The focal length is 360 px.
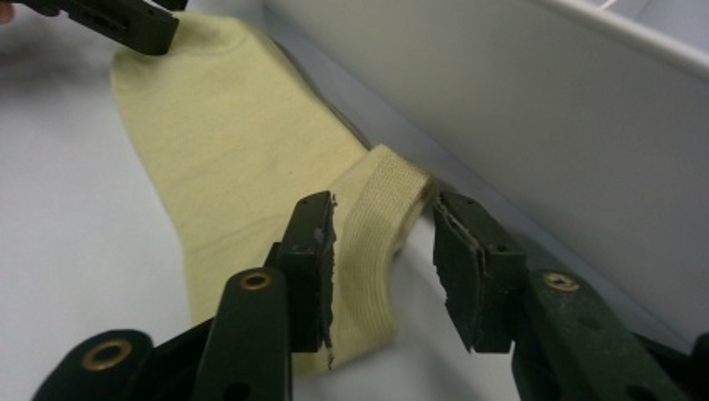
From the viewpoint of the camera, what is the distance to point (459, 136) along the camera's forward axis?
125mm

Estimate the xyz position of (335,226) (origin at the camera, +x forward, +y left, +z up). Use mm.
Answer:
(107, 5, -7)

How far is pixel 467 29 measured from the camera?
89 mm

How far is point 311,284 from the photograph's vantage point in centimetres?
7.3

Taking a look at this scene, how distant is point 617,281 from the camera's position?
0.11m

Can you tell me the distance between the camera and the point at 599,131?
78 mm

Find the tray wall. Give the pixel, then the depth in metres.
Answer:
[535, 126], 0.092 metres

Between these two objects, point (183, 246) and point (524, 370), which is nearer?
point (524, 370)

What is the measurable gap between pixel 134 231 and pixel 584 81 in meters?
0.15

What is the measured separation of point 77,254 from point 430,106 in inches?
5.69

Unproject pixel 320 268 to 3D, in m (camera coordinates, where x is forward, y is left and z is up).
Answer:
(0.076, 0.007, -0.014)

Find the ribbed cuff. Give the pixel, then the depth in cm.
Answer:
[380, 226], 10.4 cm

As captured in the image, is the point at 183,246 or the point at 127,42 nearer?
the point at 183,246

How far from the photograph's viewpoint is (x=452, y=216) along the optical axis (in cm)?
8.8

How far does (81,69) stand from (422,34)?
184mm

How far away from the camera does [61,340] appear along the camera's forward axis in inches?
4.90

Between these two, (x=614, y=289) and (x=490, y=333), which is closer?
(x=490, y=333)

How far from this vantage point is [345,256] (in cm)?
10.0

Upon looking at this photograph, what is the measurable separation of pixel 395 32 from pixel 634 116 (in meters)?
0.07
